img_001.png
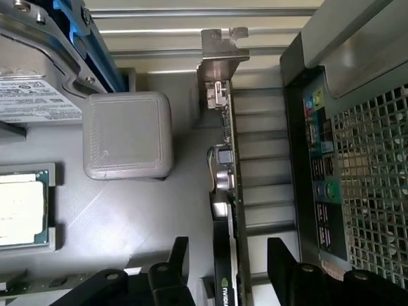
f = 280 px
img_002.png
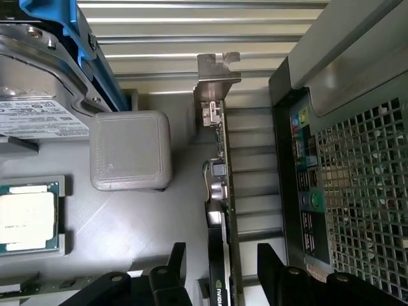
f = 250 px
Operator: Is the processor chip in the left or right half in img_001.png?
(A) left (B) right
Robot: A
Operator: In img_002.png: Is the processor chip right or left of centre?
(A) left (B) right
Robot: A
